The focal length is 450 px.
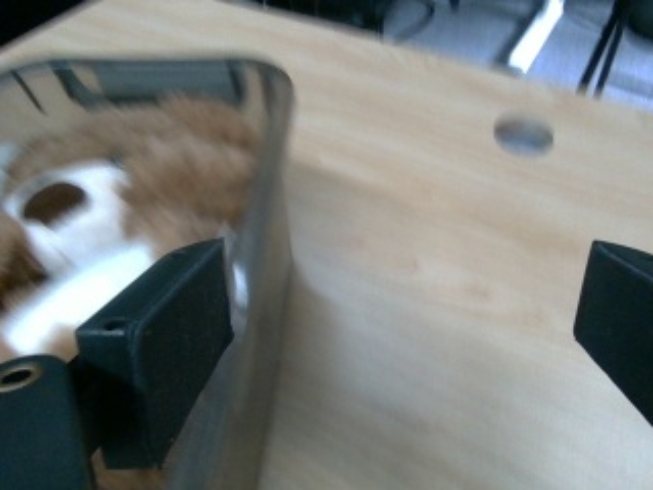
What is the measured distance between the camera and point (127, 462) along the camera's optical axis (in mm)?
70

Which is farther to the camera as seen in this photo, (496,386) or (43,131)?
(43,131)

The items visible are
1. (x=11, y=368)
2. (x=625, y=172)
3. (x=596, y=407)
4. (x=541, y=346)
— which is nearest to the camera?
(x=11, y=368)

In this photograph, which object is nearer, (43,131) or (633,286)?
(633,286)

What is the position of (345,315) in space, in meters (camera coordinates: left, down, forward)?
(-0.012, 0.042, 0.267)

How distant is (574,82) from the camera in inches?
51.08

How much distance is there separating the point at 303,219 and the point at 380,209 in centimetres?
5.5

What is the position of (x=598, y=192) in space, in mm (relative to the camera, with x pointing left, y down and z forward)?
(-192, -37, 297)

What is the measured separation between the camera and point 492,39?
1.473 m

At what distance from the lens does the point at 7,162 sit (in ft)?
0.806

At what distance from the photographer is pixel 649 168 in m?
0.304

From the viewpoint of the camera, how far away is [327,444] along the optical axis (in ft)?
0.744

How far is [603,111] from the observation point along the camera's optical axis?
13.54 inches

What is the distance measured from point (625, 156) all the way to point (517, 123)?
3.26 inches

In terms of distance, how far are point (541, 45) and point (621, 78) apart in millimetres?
272

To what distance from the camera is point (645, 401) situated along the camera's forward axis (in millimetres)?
72

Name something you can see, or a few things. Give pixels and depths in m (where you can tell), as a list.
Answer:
- bear (80,215): 0.202 m
- box wall (266,205)

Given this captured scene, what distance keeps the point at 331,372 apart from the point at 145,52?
390 mm
